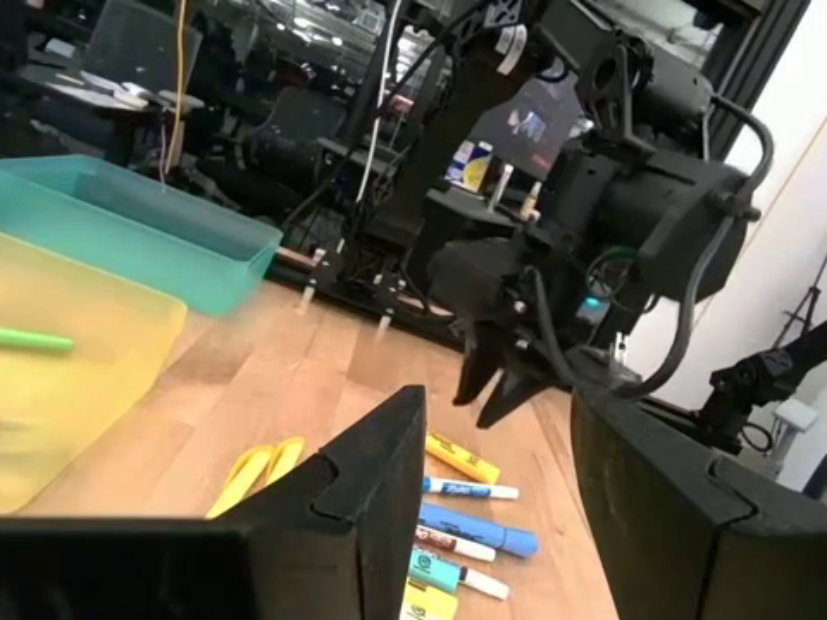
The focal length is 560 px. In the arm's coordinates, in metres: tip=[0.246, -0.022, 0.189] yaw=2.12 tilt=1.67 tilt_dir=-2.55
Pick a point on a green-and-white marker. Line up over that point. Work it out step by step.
Green-and-white marker: at (2, 336)
Spot straight below the gripper: below the picture
Error right in the picture: about -0.267 m
Error up in the picture: about 0.264 m
Picture right, in the arm's axes = (cos(yaw), sin(yaw)) = (cos(2.12), sin(2.12)) = (-0.522, 0.853)
Picture up, in the arm's axes = (-sin(yaw), cos(yaw)) = (-0.853, -0.522)
Move = error right * picture right + error up * picture up = -0.267 * (-0.522, 0.853) + 0.264 * (-0.853, -0.522) = (-0.086, -0.366) m
New position = tip + move = (0.246, -0.022) + (-0.086, -0.366) = (0.160, -0.388) m
Distance to move = sqrt((-0.086)^2 + (-0.366)^2) = 0.376 m
Lined up before the move (within 0.02 m)? 0.376 >= 0.02, so no
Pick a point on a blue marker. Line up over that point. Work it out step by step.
Blue marker: at (507, 539)
Spot straight below the gripper: below the picture
Error right in the picture: about 0.114 m
Error up in the picture: about 0.251 m
Picture right, in the arm's axes = (cos(yaw), sin(yaw)) = (cos(2.12), sin(2.12)) = (-0.522, 0.853)
Picture up, in the arm's axes = (-sin(yaw), cos(yaw)) = (-0.853, -0.522)
Move = error right * picture right + error up * picture up = 0.114 * (-0.522, 0.853) + 0.251 * (-0.853, -0.522) = (-0.274, -0.034) m
New position = tip + move = (0.246, -0.022) + (-0.274, -0.034) = (-0.028, -0.056) m
Distance to move = sqrt((-0.274)^2 + (-0.034)^2) = 0.276 m
Lined up before the move (within 0.02 m)? 0.276 >= 0.02, so no
